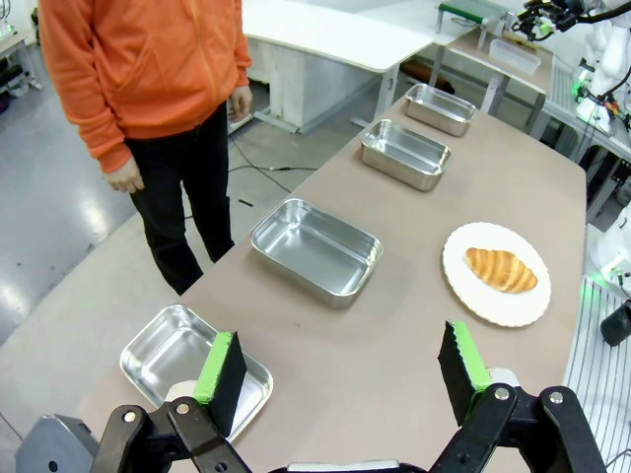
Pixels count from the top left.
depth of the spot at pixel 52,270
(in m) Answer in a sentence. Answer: The spot at pixel 52,270 sits 1.48m from the camera.
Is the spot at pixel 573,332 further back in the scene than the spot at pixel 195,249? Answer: no
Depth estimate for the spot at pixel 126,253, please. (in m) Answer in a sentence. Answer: Measured from the camera, the spot at pixel 126,253 is 1.60m away.
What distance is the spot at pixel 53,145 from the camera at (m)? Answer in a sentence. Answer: From the lens, the spot at pixel 53,145 is about 2.11m away.
